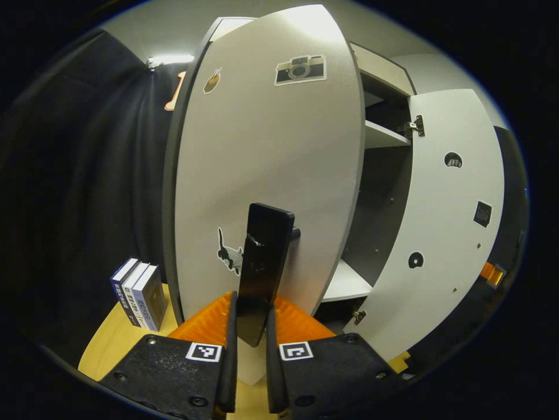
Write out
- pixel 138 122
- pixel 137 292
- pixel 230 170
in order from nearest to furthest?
pixel 230 170
pixel 137 292
pixel 138 122

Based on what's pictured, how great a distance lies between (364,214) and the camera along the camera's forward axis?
20.22 inches

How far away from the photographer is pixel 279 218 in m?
0.09

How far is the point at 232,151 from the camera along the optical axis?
0.432ft

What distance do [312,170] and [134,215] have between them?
0.87 metres

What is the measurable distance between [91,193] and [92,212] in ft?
0.29

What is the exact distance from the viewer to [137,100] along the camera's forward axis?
549 millimetres

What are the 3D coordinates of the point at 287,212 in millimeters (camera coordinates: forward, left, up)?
(89, -4, -1)

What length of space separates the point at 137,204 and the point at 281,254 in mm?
845

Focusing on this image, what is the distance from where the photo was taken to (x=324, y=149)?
9.4 centimetres

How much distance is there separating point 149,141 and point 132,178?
0.20m

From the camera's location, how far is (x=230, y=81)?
0.409ft

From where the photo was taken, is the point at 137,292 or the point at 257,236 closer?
the point at 257,236

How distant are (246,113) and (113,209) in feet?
2.71

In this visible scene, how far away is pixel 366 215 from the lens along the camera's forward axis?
19.91 inches

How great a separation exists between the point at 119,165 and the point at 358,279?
1.03 meters

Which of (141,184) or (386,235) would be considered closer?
(386,235)

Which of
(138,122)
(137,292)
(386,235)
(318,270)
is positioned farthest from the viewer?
(138,122)

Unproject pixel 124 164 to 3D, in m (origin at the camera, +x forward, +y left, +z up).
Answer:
(0.593, 0.675, 0.241)

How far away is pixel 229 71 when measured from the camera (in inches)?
4.87

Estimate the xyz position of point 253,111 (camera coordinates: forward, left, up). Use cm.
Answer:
(11.8, 1.6, 8.2)

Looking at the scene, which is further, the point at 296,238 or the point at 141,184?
the point at 141,184

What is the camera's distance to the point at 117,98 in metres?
0.46
